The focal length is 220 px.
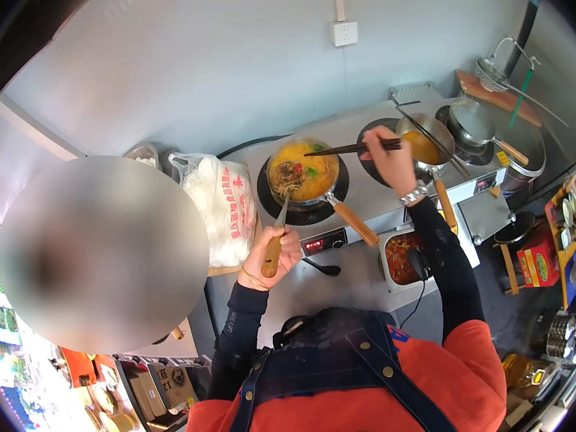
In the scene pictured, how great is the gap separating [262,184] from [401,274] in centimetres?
51.2

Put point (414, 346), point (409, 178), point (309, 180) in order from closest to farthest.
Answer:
1. point (414, 346)
2. point (409, 178)
3. point (309, 180)

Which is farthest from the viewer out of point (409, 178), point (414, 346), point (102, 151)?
point (102, 151)

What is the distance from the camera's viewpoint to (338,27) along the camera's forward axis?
50.3 centimetres

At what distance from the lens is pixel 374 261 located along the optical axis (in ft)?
2.344

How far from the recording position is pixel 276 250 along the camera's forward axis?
0.326 meters

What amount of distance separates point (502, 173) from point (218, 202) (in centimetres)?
106.1

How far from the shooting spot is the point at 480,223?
61.4 cm

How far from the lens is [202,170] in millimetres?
689

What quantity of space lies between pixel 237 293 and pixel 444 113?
0.936 meters

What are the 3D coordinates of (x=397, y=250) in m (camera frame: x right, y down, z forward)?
(0.322, 0.103, 0.596)

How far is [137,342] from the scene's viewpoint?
1.908 feet

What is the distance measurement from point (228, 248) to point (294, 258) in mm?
323

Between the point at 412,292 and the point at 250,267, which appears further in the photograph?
the point at 412,292

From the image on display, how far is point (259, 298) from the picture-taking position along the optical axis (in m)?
0.360

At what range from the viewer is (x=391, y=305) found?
0.634 metres

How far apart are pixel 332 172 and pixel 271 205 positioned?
205mm

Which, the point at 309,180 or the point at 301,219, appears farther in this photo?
the point at 301,219

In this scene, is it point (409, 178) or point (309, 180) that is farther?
point (309, 180)

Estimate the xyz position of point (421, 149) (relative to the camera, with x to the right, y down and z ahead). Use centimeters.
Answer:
(42.4, -21.3, 59.1)

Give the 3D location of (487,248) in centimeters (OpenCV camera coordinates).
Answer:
(147.2, 24.2, 112.2)

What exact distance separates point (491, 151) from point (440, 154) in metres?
0.327

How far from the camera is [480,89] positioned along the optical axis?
2.258 ft
